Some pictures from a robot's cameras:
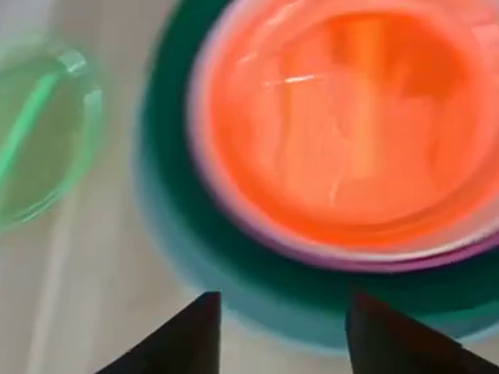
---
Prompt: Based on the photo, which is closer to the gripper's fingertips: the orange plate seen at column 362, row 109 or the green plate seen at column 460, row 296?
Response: The green plate

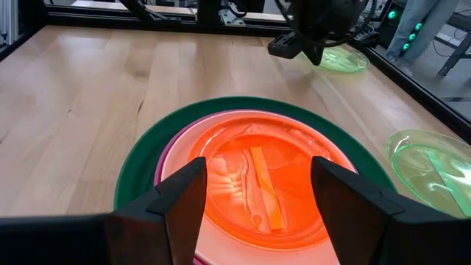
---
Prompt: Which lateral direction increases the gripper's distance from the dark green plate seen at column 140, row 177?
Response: Right

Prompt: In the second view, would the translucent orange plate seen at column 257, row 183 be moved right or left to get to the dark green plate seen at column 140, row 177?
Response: Left

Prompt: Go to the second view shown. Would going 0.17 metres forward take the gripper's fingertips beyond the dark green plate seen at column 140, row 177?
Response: Yes

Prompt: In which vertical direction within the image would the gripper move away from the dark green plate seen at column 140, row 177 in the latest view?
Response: Up

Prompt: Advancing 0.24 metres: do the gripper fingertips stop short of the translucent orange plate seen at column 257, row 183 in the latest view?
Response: No

